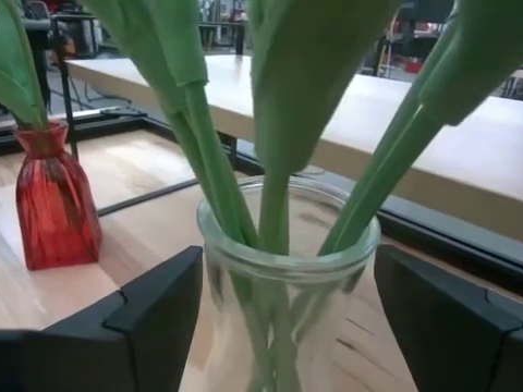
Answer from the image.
Do we move right or left to line up with the red vase?

left

What's the forward offset of the red vase from the fingertips along the tool axis (cm)? Digits only.

15.2

